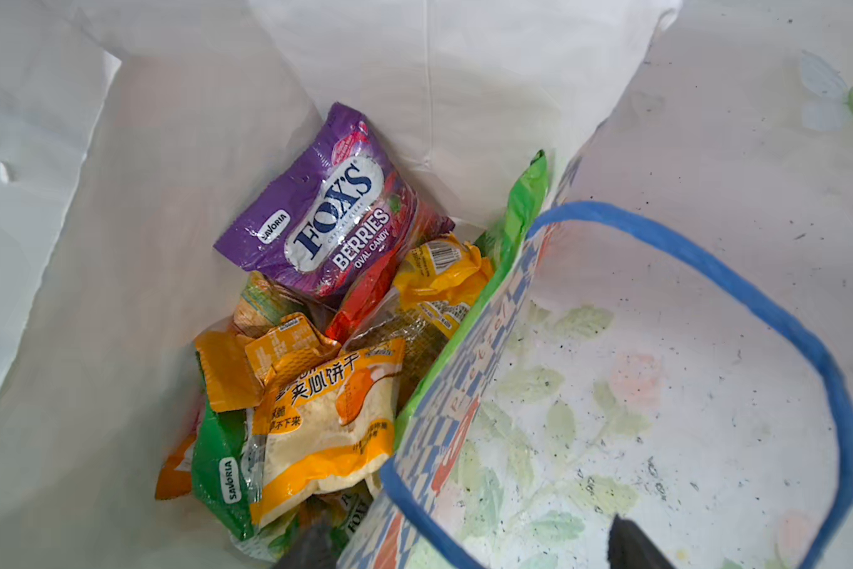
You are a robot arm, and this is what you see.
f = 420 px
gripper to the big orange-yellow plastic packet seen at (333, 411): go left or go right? Left.
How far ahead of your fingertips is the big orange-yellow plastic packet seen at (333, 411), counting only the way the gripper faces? 11.6 centimeters.
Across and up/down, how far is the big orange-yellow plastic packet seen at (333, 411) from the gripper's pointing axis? Left by 7.0 centimeters, down by 6.1 centimeters.
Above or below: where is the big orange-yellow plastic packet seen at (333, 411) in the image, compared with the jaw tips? Above.
